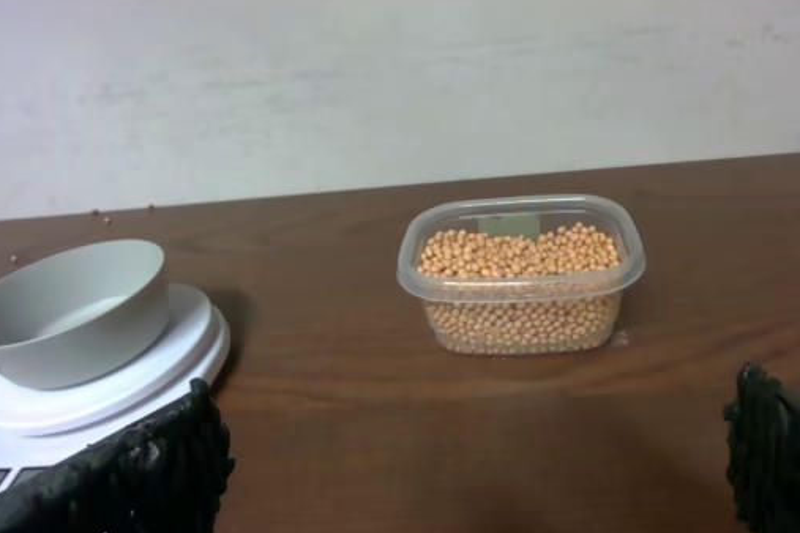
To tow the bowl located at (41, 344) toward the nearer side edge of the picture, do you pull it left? yes
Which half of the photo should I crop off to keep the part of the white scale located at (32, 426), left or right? right
